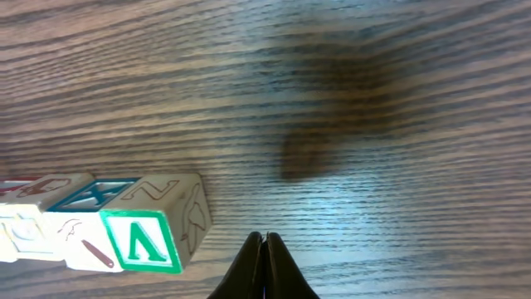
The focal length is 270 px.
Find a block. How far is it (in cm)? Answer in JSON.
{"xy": [155, 217], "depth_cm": 9.8}
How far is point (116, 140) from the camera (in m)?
0.126
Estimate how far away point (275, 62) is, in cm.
9.8
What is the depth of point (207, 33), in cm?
9.9
